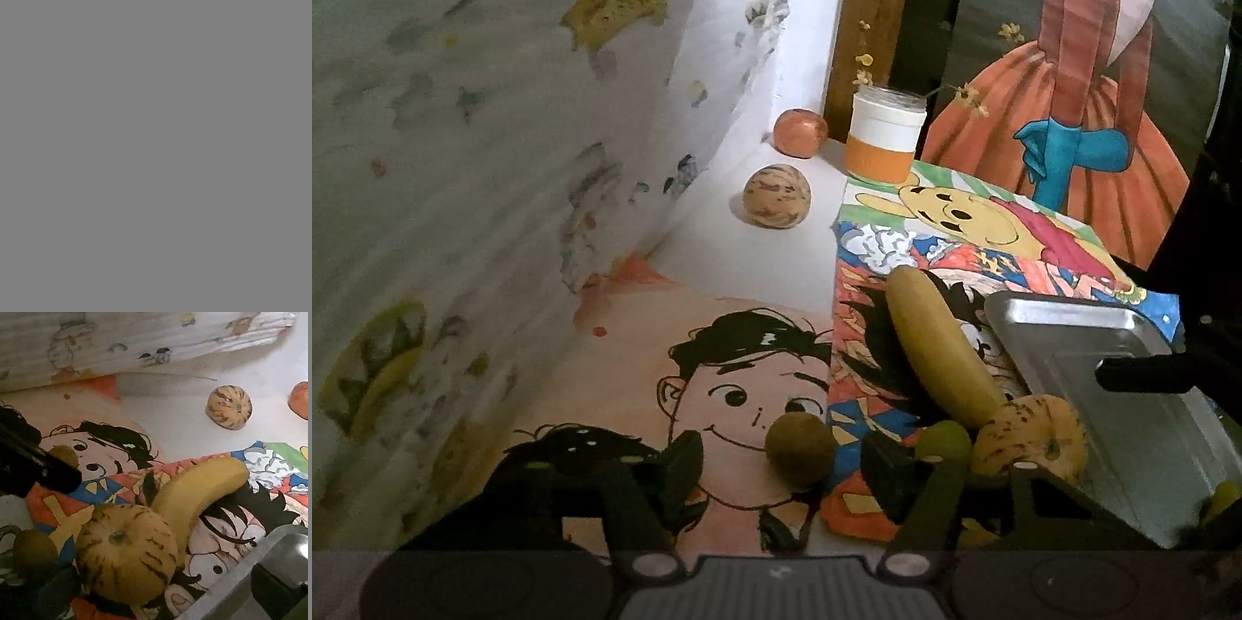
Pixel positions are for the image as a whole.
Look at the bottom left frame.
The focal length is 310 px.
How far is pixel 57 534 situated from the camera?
0.623 feet

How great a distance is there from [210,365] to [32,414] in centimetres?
24.2

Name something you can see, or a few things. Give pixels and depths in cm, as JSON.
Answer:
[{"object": "striped yellow melon", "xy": [127, 553], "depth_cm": 14.2}]

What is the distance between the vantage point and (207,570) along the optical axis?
0.200 m

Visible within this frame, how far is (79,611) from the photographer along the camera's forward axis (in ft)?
0.507

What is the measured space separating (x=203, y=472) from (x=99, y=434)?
11.4 cm

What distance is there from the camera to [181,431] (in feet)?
1.109

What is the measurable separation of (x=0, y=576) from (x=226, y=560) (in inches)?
5.86

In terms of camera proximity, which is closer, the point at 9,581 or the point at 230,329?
the point at 9,581

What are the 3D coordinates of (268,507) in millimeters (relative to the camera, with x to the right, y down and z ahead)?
(104, 37, 272)

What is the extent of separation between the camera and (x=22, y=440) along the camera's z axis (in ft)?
0.482

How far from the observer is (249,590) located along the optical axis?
188 mm

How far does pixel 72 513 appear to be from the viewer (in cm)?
20.8

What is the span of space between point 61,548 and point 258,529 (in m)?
0.156

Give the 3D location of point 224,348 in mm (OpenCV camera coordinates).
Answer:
(85, -145, 361)

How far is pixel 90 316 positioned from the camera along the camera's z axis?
0.858 ft

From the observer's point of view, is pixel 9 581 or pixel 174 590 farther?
pixel 174 590

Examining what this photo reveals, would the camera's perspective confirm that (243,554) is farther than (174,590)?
Yes
